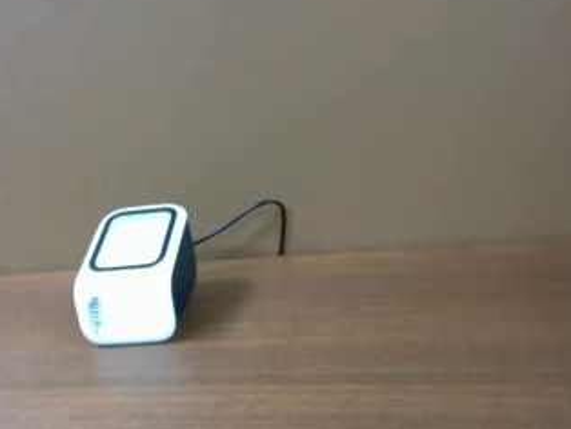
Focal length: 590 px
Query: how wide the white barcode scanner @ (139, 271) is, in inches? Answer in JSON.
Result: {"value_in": 4.1}
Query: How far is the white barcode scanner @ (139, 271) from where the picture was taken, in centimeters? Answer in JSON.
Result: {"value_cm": 50.4}
